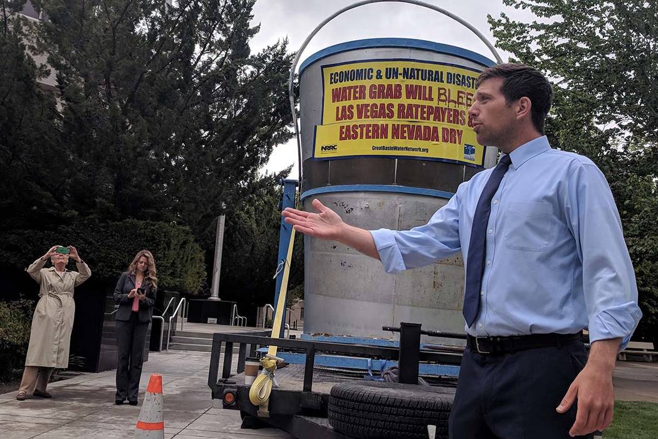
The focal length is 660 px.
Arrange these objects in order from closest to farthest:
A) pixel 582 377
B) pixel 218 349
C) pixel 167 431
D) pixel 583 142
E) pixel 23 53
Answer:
pixel 582 377 → pixel 218 349 → pixel 167 431 → pixel 23 53 → pixel 583 142

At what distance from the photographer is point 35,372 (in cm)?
783

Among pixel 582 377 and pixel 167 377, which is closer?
pixel 582 377

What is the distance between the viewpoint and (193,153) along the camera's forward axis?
10.2 m

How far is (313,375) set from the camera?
5.61 metres

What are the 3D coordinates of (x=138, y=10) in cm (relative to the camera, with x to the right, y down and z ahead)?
(-280, -307, 970)

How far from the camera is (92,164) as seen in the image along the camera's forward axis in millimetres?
9578

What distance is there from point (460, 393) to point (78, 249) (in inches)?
344

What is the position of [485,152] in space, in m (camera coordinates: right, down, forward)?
(1.59, -0.68, 6.70)

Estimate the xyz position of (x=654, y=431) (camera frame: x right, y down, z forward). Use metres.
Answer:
(4.34, 2.83, 8.80)

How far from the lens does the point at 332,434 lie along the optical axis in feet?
13.4

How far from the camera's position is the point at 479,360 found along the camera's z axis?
7.30 feet

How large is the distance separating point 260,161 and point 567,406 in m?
9.93

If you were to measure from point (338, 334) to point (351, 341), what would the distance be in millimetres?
285

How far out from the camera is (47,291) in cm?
814

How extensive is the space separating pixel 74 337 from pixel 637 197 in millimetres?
12244

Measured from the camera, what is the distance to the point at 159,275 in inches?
418

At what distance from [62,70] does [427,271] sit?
6.31 metres

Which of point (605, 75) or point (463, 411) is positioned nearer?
point (463, 411)

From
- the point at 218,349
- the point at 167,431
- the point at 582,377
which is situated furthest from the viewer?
the point at 167,431

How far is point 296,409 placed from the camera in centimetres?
464

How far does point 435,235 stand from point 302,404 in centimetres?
240

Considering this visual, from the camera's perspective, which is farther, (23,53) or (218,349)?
(23,53)
